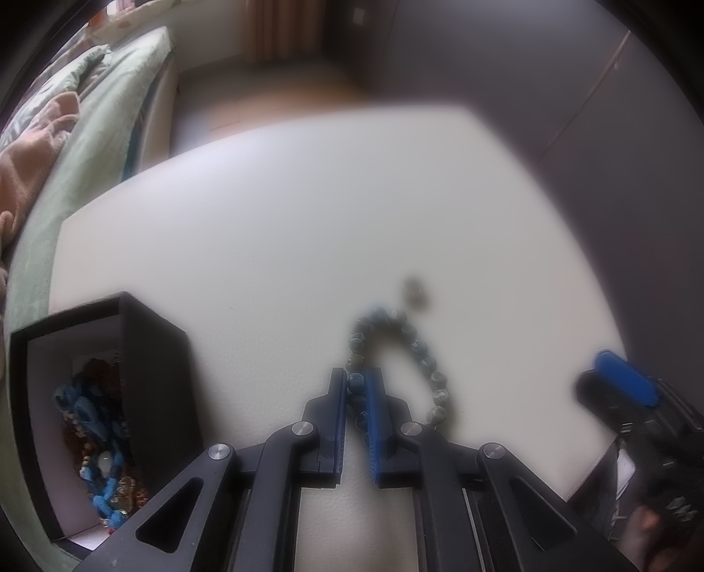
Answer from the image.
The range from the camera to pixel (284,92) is eighty-nine centimetres.
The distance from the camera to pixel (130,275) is thirteen centimetres.
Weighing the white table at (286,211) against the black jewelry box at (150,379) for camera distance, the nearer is the black jewelry box.
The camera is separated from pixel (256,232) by fifteen centimetres.
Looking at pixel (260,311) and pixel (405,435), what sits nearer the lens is pixel (405,435).
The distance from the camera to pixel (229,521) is five centimetres.
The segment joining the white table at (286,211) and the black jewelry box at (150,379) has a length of twelve centimetres.
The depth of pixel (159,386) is eight centimetres.
